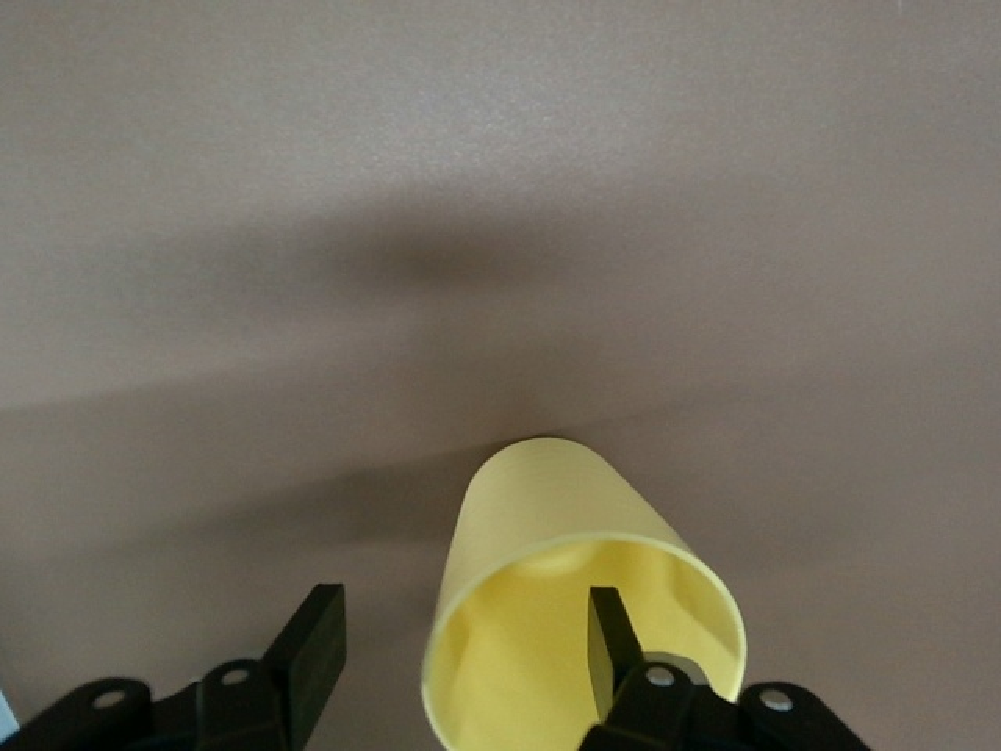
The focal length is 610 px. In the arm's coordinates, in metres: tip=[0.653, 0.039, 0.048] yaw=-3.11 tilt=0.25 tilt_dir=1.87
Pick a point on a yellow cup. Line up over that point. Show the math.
Yellow cup: at (551, 528)
Spot straight below the gripper: (465, 497)
Gap right in the picture ≈ 0.021 m
Gap up in the picture ≈ 0.033 m, ignoring height (the point only appears below the landing spot because of the viewpoint)
Picture right, in the arm's axes = (cos(yaw), sin(yaw)) = (cos(-3.11), sin(-3.11)) = (-1.000, -0.032)
Picture up, in the arm's axes = (-sin(yaw), cos(yaw)) = (0.032, -1.000)
Move = gap right × picture right + gap up × picture up = 0.021 × (-1.000, -0.032) + 0.033 × (0.032, -1.000) = (-0.020, -0.034) m
New position = tip + move = (0.653, 0.039) + (-0.020, -0.034) = (0.633, 0.005) m
Length of the move = √((-0.020)² + (-0.034)²) = 0.039 m
Already lined up (within 0.02 m)? 0.039 ≥ 0.02, so no
